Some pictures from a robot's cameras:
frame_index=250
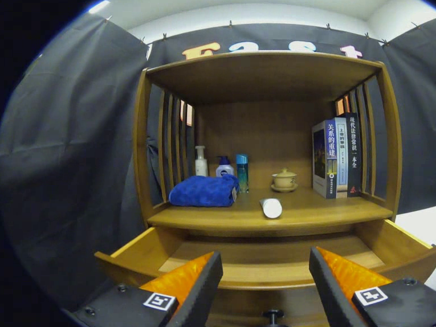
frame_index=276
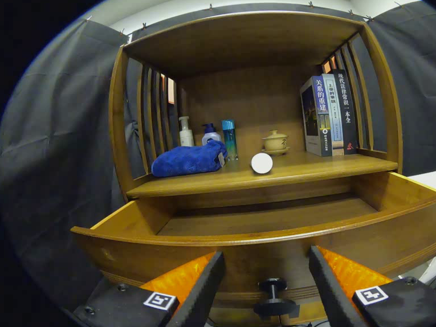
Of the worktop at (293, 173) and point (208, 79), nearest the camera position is the worktop at (293, 173).
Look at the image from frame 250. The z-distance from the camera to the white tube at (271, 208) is 0.35 meters.
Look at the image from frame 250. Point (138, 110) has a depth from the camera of 0.38 meters.
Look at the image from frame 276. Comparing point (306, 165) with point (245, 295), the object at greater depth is point (306, 165).
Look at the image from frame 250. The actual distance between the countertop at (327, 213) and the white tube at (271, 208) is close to 0.13 meters.
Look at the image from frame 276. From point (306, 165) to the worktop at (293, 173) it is 0.07 meters.
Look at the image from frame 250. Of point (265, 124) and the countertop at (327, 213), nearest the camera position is the countertop at (327, 213).
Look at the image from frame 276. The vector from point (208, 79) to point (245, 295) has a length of 0.74 meters.
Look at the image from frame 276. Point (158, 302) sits 0.06 meters from the camera.
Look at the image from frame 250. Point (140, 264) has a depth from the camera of 0.31 meters.
